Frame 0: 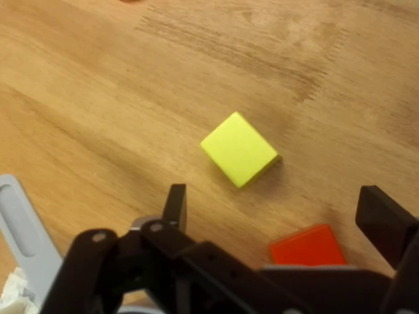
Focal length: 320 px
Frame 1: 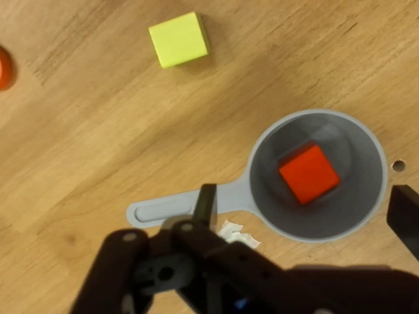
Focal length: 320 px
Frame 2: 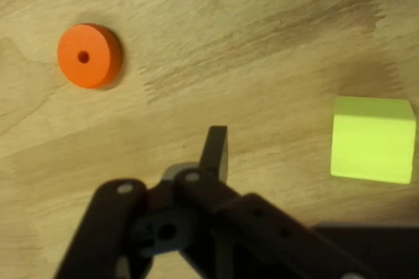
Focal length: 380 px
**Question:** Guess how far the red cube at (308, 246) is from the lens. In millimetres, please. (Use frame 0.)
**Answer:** Maybe 170 mm.

